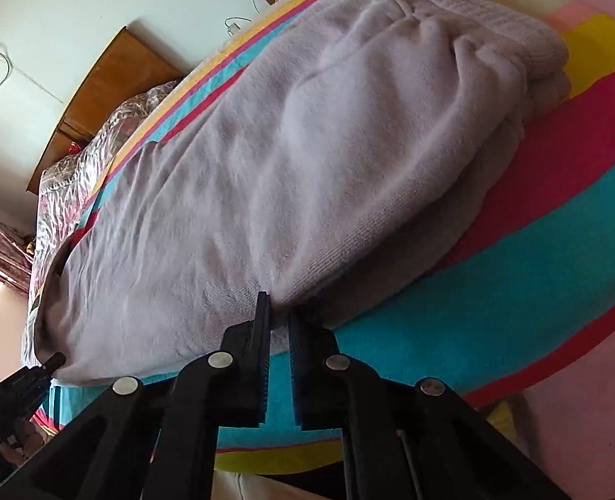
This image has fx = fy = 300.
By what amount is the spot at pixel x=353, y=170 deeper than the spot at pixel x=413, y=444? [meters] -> 0.052 m.
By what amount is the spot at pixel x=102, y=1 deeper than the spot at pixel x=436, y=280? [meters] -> 0.762 m.
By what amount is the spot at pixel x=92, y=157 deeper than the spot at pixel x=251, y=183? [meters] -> 1.104 m.
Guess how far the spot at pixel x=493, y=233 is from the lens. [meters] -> 0.105 m.
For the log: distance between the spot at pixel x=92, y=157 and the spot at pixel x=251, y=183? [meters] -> 1.637 m.
